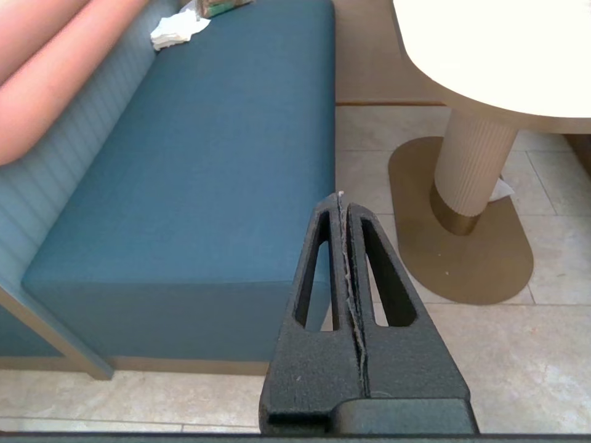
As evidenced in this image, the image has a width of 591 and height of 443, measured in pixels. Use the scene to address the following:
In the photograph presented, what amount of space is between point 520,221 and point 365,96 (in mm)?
805

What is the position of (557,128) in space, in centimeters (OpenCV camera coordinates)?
(25.6, -9.2, 39.4)

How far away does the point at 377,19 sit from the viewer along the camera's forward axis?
57.74 inches

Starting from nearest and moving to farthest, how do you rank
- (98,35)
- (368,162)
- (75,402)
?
(98,35) → (75,402) → (368,162)

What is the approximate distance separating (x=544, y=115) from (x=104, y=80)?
854 mm

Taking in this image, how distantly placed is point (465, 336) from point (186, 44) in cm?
110.7

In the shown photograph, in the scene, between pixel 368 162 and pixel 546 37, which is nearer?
pixel 546 37

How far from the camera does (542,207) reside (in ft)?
4.309

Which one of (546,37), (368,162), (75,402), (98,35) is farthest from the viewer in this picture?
(368,162)

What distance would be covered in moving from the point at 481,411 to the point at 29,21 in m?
1.109

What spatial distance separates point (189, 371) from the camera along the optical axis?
951 mm

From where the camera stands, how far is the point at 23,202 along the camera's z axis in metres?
0.643

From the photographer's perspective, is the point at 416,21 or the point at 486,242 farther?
the point at 486,242

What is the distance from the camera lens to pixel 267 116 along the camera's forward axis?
2.901 feet

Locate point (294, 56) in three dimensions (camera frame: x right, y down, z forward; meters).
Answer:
(-0.006, -0.437, 1.072)

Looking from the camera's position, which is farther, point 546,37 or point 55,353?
point 55,353

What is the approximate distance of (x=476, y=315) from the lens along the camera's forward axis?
1058 mm

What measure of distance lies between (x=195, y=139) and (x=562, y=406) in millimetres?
1003

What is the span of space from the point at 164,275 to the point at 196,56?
0.741m

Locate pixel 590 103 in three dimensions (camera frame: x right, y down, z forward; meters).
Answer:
(0.293, -0.118, 0.400)

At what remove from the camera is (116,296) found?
639 millimetres

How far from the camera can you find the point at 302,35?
1161 millimetres

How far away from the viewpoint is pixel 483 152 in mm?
1034
